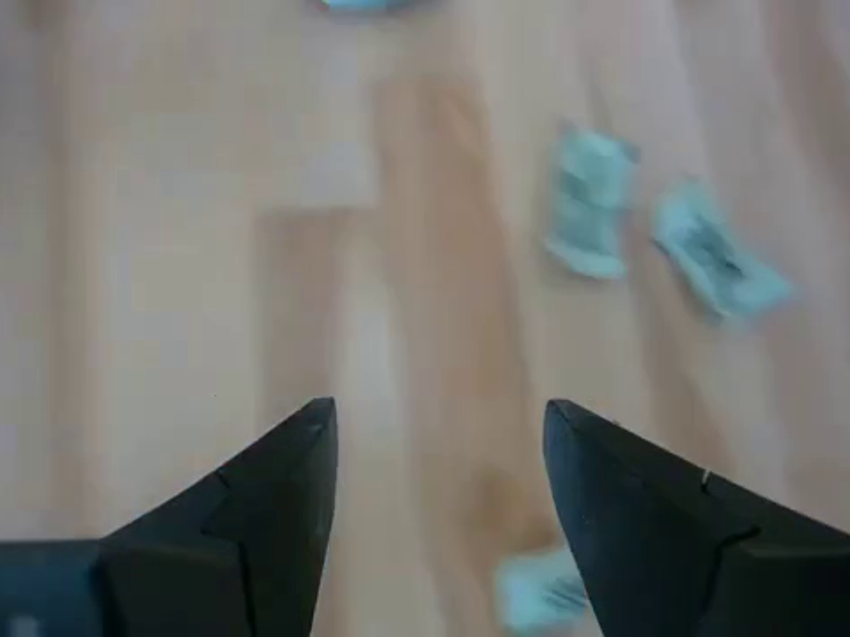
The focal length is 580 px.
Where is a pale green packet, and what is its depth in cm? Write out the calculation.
Pixel: (737, 283)
Endpoints: (663, 198), (760, 310)
Apparent size = sqrt((760 - 663)^2 + (310 - 198)^2) = 148 px
Real size: about 5.3 cm
Depth = focal length * real size / apparent size = 580 * 5.3 / 148 = 20.8 cm
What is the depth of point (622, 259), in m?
0.204
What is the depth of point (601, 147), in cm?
21.0
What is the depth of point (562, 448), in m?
0.097
